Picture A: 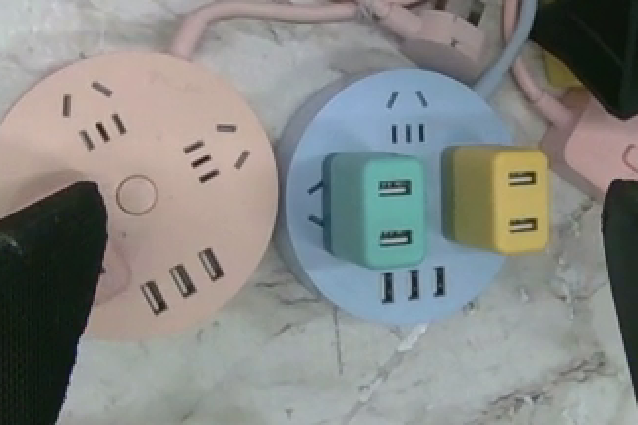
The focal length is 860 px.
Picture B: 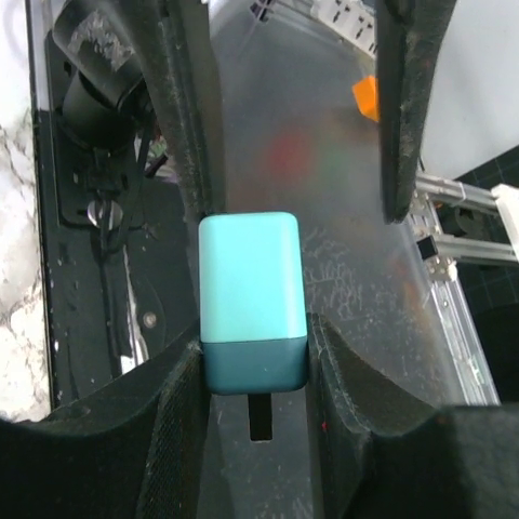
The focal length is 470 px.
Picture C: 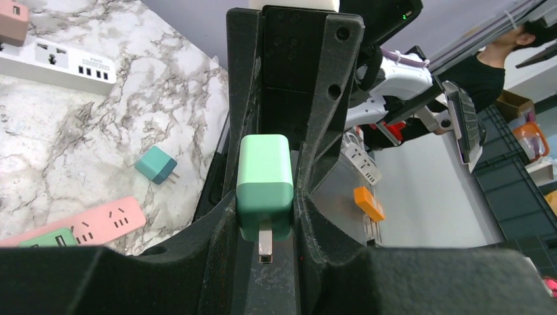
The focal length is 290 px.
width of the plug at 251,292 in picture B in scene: 3 cm
